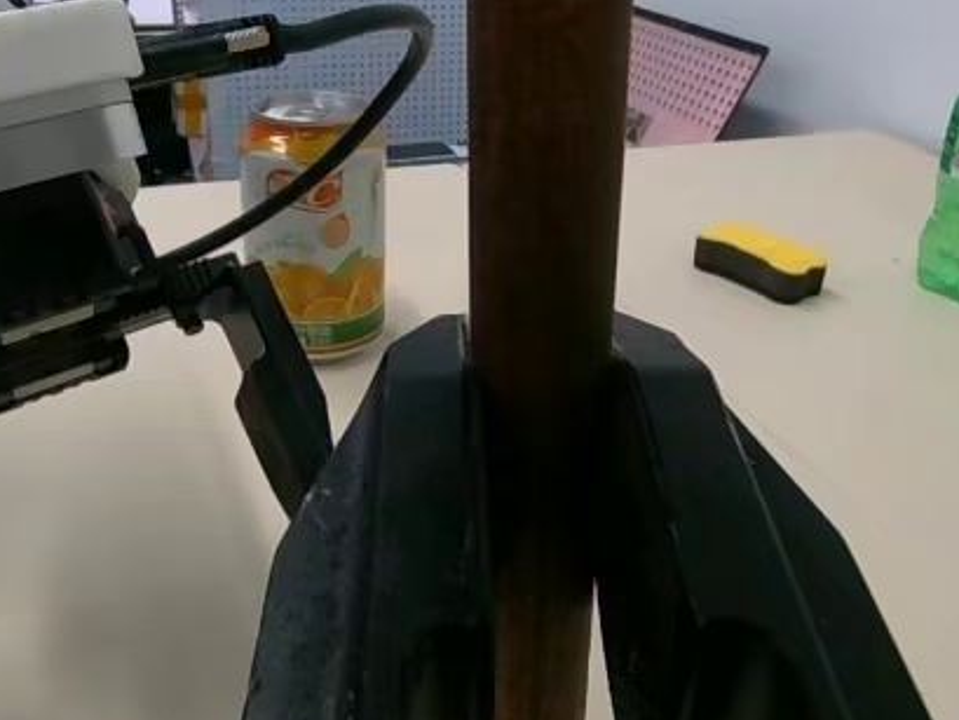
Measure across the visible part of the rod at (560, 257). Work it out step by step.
True size ~ 1.2 cm
Endpoints: (472, 257), (615, 257)
Size in pixels = 615 - 472 = 143 px
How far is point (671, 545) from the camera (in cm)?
6.2
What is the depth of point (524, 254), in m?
0.07
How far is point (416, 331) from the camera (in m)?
0.09
